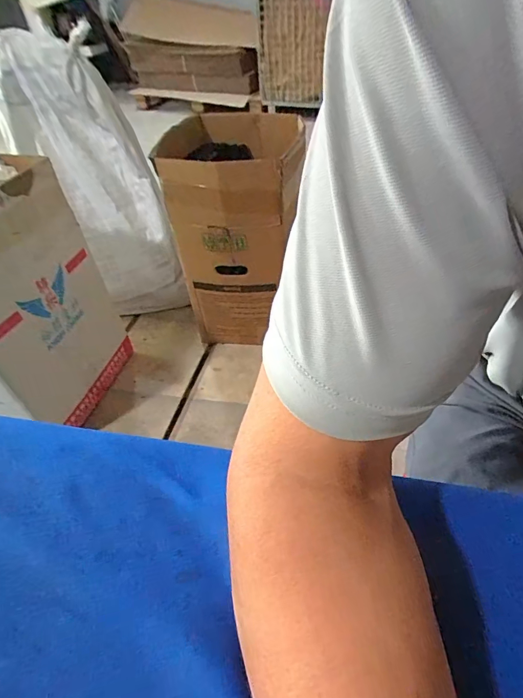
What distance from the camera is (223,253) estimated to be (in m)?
1.111

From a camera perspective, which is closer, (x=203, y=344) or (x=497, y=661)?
(x=497, y=661)

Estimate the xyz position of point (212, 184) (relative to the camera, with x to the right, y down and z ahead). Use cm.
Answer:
(-10.2, -36.0, 100.1)

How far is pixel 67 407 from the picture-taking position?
125.9 cm

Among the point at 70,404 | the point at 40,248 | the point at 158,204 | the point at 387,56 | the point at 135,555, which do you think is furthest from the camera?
the point at 158,204

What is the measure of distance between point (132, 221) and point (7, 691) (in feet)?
4.421

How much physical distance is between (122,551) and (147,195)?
1328mm

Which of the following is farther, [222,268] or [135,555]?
[222,268]

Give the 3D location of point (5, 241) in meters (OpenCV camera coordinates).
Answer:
(-0.489, -0.197, 0.893)

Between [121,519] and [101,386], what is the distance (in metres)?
0.969

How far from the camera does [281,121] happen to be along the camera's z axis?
4.478ft

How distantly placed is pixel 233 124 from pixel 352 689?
4.659 ft

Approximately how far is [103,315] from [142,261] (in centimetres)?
21.5

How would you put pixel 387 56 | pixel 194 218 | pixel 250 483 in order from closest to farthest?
1. pixel 387 56
2. pixel 250 483
3. pixel 194 218

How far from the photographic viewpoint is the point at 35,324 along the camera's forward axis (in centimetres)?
94.3

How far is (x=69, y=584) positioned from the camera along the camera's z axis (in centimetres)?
21.4

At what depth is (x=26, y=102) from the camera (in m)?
1.272

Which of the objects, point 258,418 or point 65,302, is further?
point 65,302

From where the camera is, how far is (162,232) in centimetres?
141.2

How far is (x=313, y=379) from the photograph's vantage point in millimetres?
157

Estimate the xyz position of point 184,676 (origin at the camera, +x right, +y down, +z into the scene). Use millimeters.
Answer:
(-36, 153, 177)

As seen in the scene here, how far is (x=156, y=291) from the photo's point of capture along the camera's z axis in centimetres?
144.1

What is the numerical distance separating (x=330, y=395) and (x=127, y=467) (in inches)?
6.73
